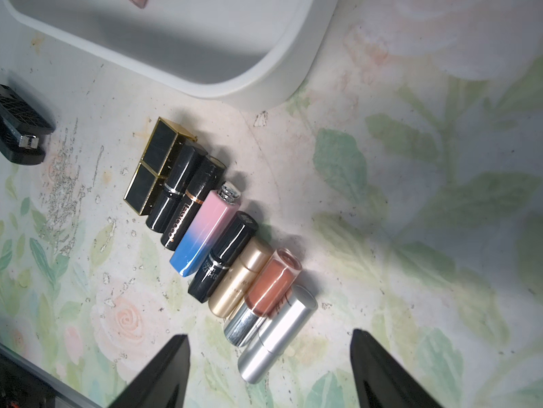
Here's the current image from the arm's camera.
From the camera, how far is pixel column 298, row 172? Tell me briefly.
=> Roughly 16.9cm from the viewpoint.
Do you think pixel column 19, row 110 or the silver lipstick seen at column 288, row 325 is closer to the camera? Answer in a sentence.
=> That would be the silver lipstick seen at column 288, row 325.
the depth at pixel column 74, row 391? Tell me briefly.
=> The depth is 25.8cm.
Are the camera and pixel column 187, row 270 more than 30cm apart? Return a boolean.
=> False
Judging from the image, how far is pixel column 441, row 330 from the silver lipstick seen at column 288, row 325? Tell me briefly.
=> About 9.5cm apart.
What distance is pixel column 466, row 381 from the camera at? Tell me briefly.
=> Roughly 14.1cm from the viewpoint.
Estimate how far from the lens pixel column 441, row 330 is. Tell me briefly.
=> Approximately 14.5cm.
